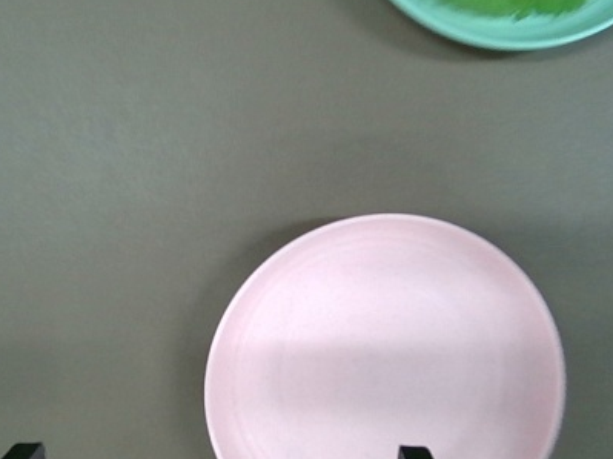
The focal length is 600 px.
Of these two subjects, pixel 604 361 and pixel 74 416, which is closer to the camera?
pixel 74 416

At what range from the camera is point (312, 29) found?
13.57 inches

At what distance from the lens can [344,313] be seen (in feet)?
1.15

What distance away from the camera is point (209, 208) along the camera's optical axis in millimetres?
345

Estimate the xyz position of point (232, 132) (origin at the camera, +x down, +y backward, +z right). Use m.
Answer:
(-0.056, -0.344, -0.043)

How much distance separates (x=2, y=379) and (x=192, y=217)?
15.1 cm

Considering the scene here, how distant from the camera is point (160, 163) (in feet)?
1.12

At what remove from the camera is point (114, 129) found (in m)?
0.34

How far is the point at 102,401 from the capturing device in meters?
0.34

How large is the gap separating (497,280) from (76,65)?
0.27 meters

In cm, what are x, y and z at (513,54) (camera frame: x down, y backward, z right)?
(-10.0, -35.5, 11.8)

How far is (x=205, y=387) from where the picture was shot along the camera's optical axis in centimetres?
32.3

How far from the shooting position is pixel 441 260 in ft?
1.14

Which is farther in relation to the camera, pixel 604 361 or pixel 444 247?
pixel 604 361

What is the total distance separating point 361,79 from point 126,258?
0.562 ft

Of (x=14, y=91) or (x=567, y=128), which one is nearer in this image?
(x=14, y=91)

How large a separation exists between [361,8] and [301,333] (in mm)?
189

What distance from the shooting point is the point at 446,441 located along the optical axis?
14.11 inches

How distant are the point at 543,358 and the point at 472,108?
0.15m

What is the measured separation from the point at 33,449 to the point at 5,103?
255 mm

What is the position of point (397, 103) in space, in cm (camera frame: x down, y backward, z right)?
(-7.2, -35.0, 5.1)
